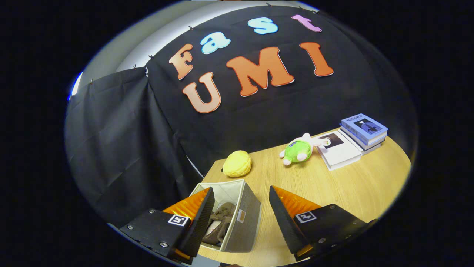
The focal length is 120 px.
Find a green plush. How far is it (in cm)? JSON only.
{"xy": [298, 150], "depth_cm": 44.8}
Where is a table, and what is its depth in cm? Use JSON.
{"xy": [333, 185], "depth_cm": 29.3}
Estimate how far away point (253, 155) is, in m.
0.721
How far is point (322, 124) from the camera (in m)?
0.666
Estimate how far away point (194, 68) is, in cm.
71.3
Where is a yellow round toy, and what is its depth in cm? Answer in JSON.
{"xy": [237, 163], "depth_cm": 57.5}
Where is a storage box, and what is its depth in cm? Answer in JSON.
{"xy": [237, 218], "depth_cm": 20.9}
